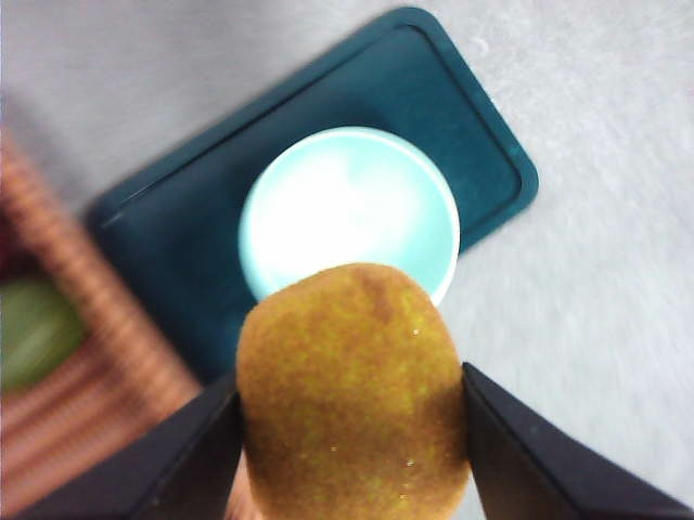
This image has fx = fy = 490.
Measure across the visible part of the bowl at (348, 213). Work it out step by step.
True size ≈ 12.1 cm
Edges: (242, 212), (458, 217)
Size in the image = √((458 − 242)² + (217 − 212)²) = 216 px
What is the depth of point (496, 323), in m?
0.34
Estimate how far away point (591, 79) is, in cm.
34.7
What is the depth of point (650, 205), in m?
0.35
